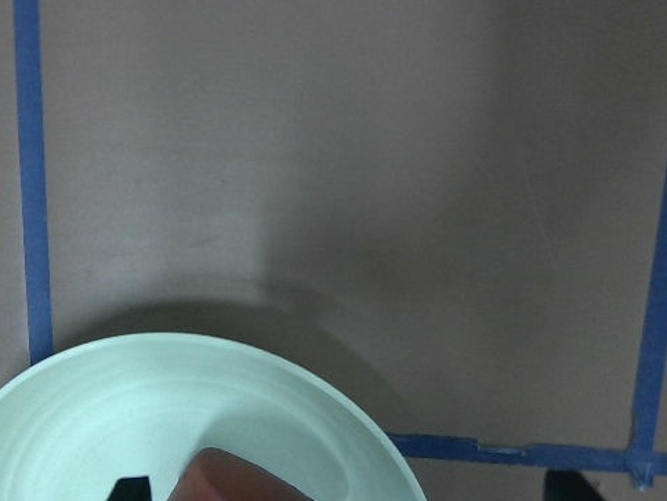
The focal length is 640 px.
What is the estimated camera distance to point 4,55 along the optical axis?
9.27 inches

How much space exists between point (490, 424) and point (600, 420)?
4.1 centimetres

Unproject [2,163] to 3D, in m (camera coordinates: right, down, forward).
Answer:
(-0.129, -0.034, 0.242)

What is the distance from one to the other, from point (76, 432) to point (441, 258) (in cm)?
16.0

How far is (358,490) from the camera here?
25.1cm

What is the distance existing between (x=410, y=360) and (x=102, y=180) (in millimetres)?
138

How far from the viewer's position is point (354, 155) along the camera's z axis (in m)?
0.238

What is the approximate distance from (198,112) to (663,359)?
7.77 inches

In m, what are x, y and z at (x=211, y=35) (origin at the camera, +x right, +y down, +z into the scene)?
(-0.044, -0.079, 0.233)

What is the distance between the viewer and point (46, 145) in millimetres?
241

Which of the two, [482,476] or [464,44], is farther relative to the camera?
[482,476]

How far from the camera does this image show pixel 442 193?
9.44 inches

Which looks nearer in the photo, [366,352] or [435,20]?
[435,20]

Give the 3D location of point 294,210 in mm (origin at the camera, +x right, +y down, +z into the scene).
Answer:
(-15, -15, 242)

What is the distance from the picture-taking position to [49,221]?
24.5 centimetres

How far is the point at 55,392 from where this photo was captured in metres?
0.237

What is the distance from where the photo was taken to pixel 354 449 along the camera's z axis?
9.59 inches

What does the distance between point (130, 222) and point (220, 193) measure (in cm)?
3.7

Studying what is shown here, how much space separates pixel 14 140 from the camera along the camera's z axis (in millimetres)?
241

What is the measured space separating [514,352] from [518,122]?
8.6 centimetres
